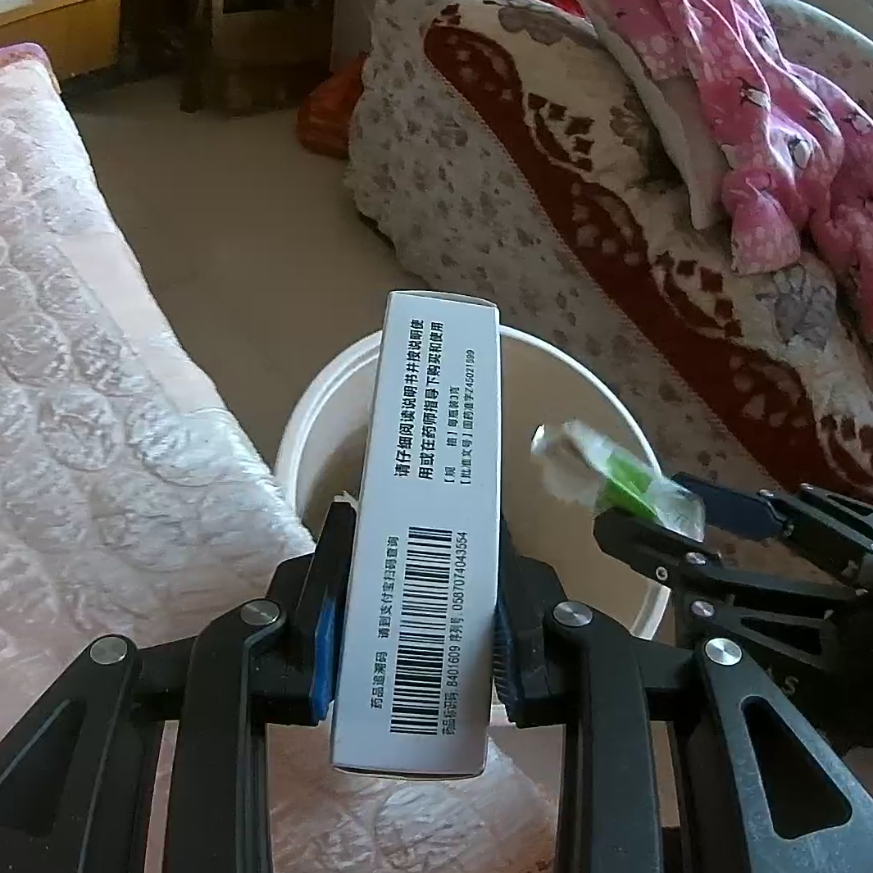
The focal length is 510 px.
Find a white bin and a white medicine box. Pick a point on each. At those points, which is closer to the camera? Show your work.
White bin: at (322, 422), depth ≈ 31.0 cm
White medicine box: at (433, 488), depth ≈ 9.5 cm
Compare the depths: 9.5 < 31.0
Closer: white medicine box
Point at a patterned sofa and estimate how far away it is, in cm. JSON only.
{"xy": [584, 193], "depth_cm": 51.3}
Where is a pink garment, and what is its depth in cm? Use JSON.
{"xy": [789, 111], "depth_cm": 42.0}
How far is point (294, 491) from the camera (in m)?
0.262
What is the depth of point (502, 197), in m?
0.621
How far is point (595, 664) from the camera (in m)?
0.064
